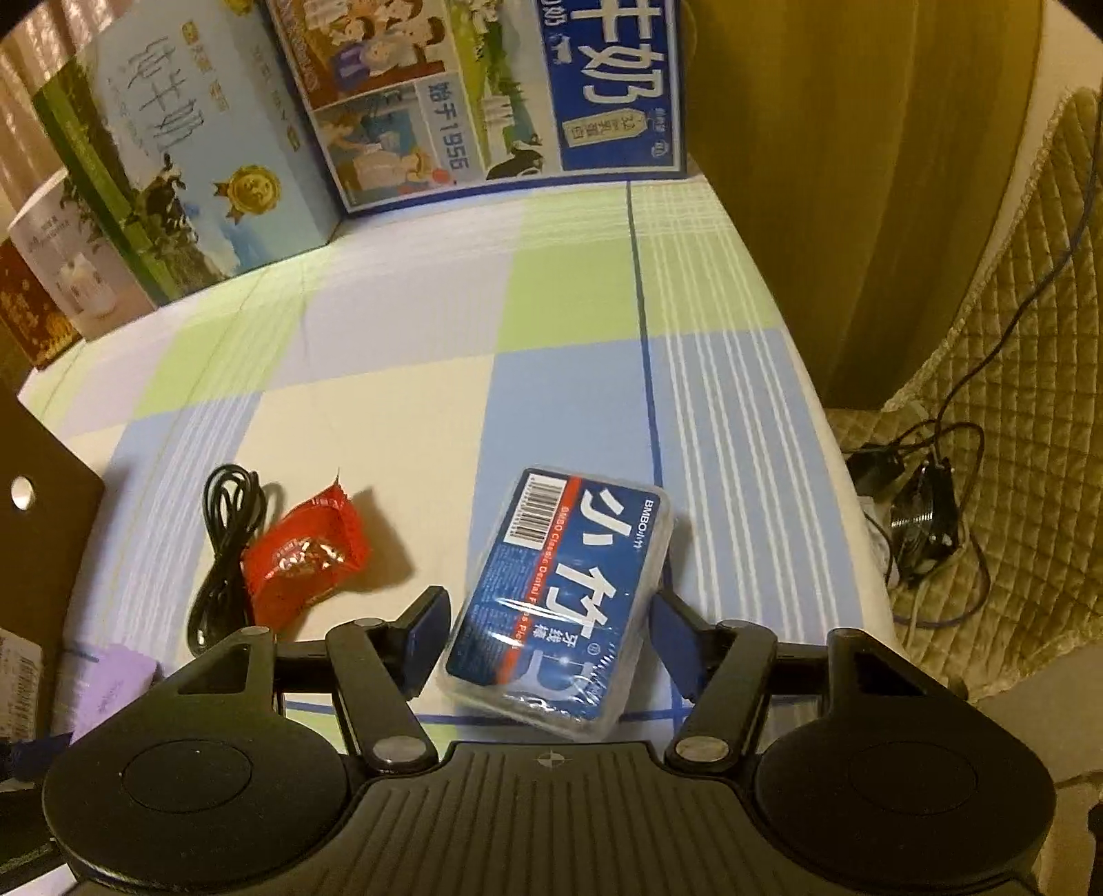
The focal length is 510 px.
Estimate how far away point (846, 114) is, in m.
0.355
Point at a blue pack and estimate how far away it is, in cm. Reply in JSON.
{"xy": [545, 639], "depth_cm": 13.9}
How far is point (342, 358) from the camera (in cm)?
27.8
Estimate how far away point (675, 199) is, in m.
0.323
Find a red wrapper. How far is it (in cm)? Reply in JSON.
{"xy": [316, 546], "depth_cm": 18.1}
